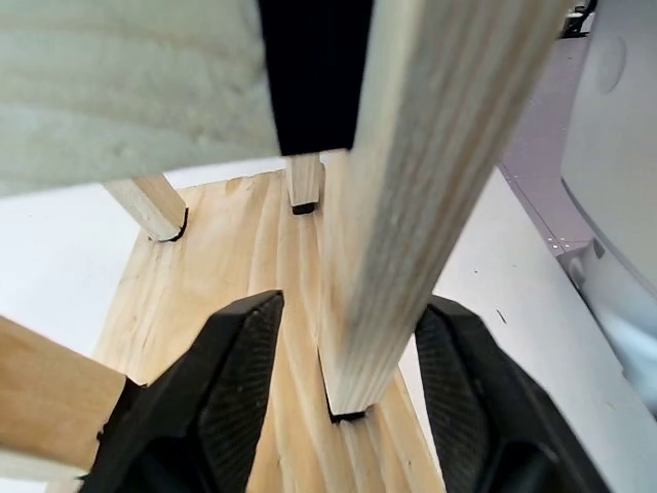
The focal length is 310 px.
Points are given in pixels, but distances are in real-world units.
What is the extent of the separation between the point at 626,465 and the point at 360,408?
0.114 metres

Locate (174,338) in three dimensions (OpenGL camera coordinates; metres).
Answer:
(-0.091, -0.037, -0.171)

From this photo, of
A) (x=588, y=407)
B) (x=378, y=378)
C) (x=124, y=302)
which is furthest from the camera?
(x=124, y=302)

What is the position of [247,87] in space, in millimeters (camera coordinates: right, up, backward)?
(-14, 27, -47)

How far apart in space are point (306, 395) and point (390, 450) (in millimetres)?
44

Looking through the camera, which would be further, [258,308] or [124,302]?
[124,302]

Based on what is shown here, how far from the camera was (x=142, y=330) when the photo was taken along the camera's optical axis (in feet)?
0.581

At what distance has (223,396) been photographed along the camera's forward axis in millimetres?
60

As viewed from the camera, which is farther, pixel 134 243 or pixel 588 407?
pixel 134 243

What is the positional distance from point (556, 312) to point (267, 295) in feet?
0.558

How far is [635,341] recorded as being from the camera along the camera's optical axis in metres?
0.154

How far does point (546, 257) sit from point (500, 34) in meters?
0.209

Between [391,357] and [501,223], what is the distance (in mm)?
180

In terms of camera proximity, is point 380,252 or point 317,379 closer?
point 380,252

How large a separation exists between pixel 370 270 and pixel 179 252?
197mm

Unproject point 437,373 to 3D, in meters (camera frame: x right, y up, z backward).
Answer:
(0.024, -0.025, -0.076)

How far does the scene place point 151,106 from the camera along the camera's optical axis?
0.045 metres

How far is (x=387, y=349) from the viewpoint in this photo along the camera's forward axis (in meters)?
0.092

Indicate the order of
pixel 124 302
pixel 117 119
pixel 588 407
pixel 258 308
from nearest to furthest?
1. pixel 117 119
2. pixel 258 308
3. pixel 588 407
4. pixel 124 302

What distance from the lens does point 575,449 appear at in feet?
0.176

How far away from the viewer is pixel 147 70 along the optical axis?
42mm

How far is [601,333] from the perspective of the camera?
0.554 feet

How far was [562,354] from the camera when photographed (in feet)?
0.532
